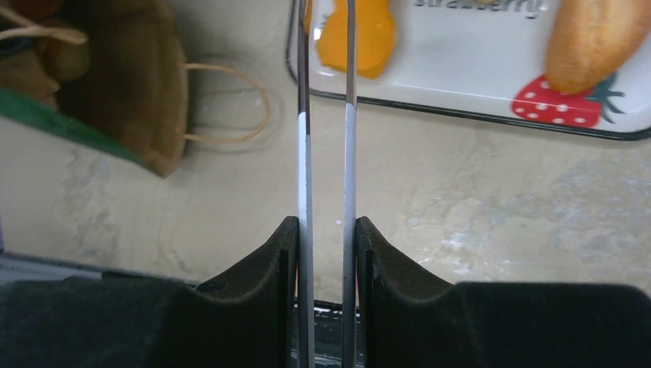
Pushing it away from the image centre, which direction does the baguette seen at <602, 27> go: right or left?
=> right
The white tray seen at <467, 57> sits toward which compass direction, east or west, if this photo was taken with the camera level and looking north?
=> east
